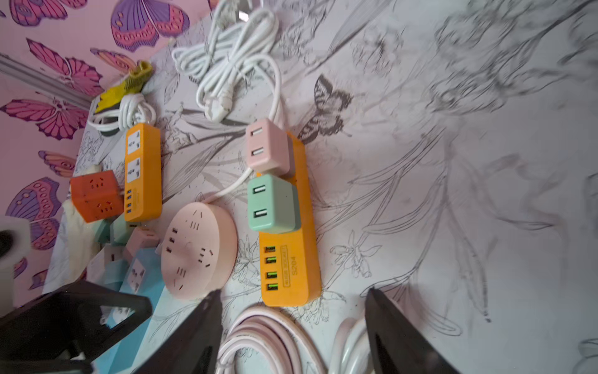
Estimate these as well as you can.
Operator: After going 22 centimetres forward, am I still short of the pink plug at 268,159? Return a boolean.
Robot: False
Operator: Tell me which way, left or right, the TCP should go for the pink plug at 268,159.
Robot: Left
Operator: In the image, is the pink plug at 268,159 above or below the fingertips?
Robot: Above
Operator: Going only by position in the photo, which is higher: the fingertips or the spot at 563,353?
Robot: The fingertips
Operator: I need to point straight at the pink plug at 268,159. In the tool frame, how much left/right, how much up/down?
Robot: Left: 2.2 centimetres, then up: 2.8 centimetres
